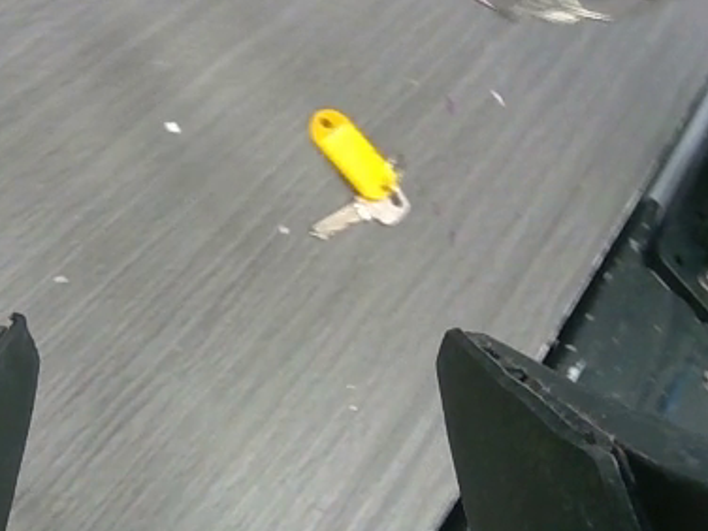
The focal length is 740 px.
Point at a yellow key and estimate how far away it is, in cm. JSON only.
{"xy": [362, 166], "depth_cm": 32.9}
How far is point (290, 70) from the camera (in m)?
0.336
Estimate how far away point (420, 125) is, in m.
0.358
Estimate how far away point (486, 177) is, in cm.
36.4
